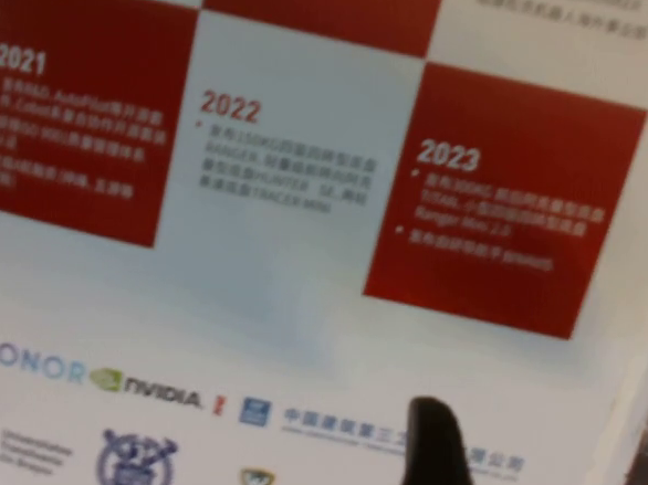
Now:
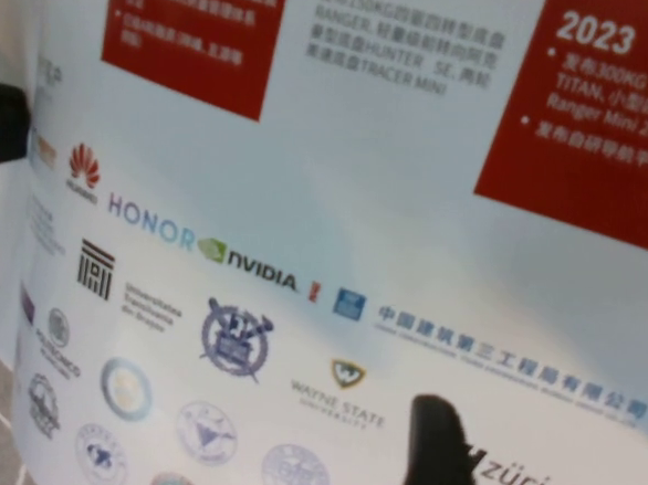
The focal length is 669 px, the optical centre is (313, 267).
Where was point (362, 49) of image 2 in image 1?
[252, 178]
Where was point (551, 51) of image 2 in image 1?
[414, 172]
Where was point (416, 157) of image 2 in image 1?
[309, 268]
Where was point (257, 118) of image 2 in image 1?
[151, 246]
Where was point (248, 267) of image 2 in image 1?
[147, 392]
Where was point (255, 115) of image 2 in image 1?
[150, 243]
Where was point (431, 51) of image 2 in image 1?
[315, 177]
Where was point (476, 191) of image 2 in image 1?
[364, 293]
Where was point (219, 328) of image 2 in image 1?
[117, 460]
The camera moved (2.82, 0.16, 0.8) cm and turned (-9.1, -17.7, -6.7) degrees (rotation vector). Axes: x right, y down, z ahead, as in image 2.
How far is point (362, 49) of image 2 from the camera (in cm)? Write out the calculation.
Match in image 1: (252, 178)
Lens distortion: small
Corrected for the turn = (252, 178) rotated by (9.1, 17.7, 6.7) degrees = (481, 68)
Shift in x = 481 − 362 = 119 px
Pixels from centre = 481 − 313 = 168 px
Depth = (focal length × move right − pixels from centre × move ahead) / shift = (669 × 2.82 − 168 × 0.8) / 119 = (1886.58 − 134.4) / 119 = 1752.18 / 119 = 14.7 cm
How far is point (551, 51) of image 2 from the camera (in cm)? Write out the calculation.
Match in image 1: (414, 172)
Lens distortion: small
Corrected for the turn = (414, 172) rotated by (9.1, 17.7, 6.7) degrees = (671, 71)
Shift in x = 671 − 551 = 120 px
Pixels from centre = 671 − 313 = 358 px
Depth = (focal length × move right − pixels from centre × move ahead) / shift = (669 × 2.82 − 358 × 0.8) / 120 = (1886.58 − 286.4) / 120 = 1600.18 / 120 = 13.3 cm
